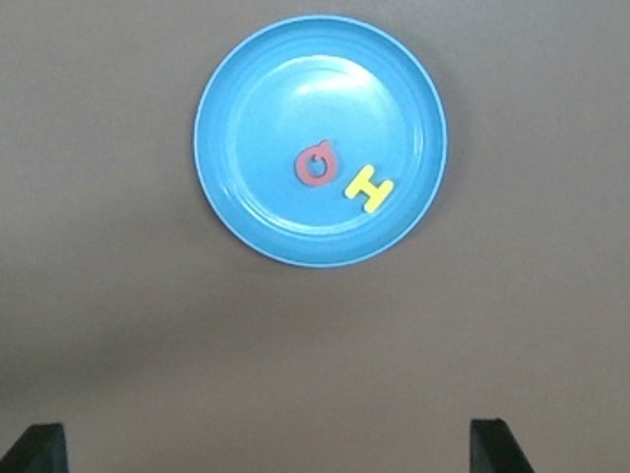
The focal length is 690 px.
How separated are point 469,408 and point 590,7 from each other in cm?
34.9

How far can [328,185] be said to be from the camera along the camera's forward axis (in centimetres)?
55.4

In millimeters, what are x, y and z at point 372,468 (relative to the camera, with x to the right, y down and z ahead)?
(51, 203, 619)

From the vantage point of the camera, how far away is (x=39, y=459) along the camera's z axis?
0.451ft

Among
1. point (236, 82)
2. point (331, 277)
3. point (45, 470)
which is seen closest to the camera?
point (45, 470)

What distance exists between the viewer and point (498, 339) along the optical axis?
1.940 feet

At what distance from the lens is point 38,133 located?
0.55m

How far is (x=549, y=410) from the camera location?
0.61m

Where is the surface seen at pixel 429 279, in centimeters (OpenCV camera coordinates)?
(9.6, 3.5, 57.9)

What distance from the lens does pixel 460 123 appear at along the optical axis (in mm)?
550

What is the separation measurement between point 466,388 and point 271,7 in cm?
35.9

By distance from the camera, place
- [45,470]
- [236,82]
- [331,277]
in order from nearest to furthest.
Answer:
1. [45,470]
2. [236,82]
3. [331,277]

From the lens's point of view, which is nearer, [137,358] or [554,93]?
[554,93]

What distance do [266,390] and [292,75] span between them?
26.9 centimetres

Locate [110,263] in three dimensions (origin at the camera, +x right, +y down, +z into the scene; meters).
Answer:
(-0.171, 0.021, 0.577)

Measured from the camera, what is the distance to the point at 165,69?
541 mm

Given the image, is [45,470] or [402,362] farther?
[402,362]

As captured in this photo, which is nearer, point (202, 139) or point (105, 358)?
point (202, 139)

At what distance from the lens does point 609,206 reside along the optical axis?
0.56 metres

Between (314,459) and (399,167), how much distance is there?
0.27m

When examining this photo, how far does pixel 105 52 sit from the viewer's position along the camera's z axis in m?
0.54

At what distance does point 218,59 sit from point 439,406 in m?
0.35

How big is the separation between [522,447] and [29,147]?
19.40 inches
